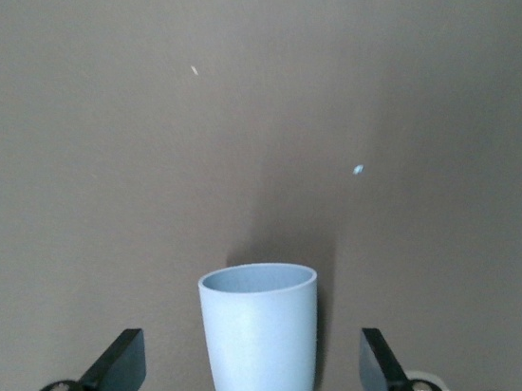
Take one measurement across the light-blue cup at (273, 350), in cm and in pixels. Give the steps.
Physical size ≈ 6.6 cm
Opposite edges: (208, 350), (315, 350)
Size in the image = 315 - 208 = 107 px
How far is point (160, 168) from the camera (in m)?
0.286
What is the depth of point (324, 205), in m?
0.286
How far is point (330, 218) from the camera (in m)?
0.285
